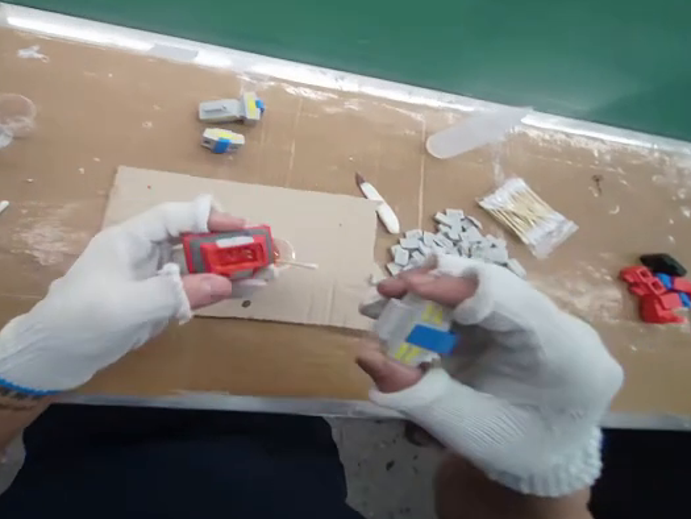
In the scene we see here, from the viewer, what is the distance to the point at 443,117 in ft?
1.51

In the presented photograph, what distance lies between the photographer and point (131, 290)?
0.18 meters

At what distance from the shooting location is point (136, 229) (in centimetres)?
19.7

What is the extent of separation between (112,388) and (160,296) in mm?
198

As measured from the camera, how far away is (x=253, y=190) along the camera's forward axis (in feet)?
1.17

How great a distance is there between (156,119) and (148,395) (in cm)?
30.2

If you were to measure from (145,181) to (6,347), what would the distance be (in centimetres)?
19.6

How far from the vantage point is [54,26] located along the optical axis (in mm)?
288

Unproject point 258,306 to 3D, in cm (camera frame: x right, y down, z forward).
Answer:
(-7.4, 5.2, 35.0)

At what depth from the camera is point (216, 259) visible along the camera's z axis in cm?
20.0

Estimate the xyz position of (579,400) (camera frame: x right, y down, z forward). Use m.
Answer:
(0.079, 0.064, 0.188)

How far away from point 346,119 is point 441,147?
0.11 meters

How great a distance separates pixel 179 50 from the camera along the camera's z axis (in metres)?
0.34

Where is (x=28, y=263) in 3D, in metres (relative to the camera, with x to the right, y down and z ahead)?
(-0.243, 0.009, 0.275)

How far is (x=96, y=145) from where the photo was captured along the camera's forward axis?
11.75 inches

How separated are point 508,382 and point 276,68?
37.9cm

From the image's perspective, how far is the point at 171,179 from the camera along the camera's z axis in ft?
1.06
